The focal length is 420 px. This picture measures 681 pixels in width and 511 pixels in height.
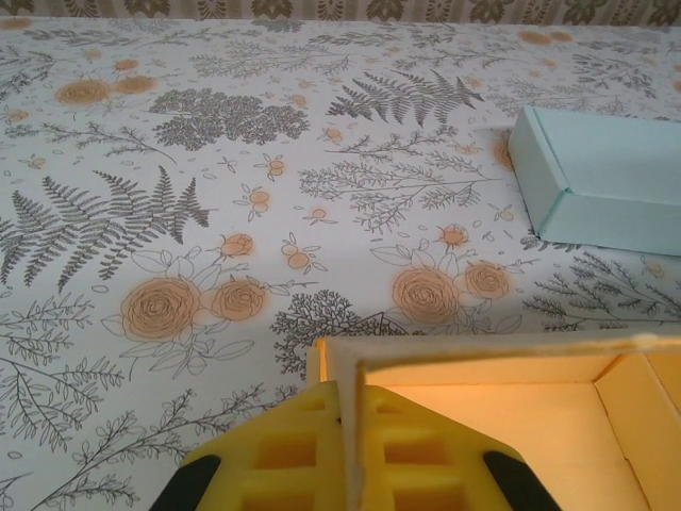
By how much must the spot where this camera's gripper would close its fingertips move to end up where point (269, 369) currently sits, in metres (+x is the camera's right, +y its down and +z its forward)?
(-0.039, 0.022, 0.111)

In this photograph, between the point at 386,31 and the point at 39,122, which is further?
the point at 386,31

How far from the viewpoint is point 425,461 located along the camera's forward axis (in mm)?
71

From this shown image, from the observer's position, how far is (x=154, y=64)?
15.15 inches

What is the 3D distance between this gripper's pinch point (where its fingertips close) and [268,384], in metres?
0.116

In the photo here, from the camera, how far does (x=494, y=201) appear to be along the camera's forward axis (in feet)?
0.988

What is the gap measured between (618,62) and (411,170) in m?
0.361

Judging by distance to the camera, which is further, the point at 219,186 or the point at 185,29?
the point at 185,29

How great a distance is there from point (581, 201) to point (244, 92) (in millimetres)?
284

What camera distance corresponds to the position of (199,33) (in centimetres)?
43.4

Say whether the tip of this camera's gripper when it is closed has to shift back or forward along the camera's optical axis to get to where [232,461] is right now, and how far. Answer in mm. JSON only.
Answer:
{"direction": "back", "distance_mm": 32}

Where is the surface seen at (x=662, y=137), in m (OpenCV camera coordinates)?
(0.232, -0.086, 0.298)

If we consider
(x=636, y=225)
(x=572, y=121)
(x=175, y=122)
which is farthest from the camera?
(x=175, y=122)

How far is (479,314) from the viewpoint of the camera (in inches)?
9.31

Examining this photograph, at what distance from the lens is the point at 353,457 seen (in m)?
0.065

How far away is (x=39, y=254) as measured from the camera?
23.5cm

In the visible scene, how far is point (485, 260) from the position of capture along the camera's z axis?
0.264 m

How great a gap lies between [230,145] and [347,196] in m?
0.102

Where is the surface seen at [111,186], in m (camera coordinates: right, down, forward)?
(-0.156, -0.047, 0.276)

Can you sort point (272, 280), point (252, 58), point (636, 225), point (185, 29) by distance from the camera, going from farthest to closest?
point (185, 29), point (252, 58), point (636, 225), point (272, 280)

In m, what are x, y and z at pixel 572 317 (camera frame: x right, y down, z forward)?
(0.134, 0.036, 0.241)

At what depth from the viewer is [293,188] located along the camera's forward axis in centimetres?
29.1

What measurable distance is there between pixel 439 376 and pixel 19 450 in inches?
7.25

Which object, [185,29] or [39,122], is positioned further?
[185,29]

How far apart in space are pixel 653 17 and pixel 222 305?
735mm

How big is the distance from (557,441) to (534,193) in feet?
0.541

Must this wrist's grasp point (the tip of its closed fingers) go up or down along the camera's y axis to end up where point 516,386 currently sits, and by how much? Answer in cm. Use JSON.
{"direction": "down", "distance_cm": 3.0}
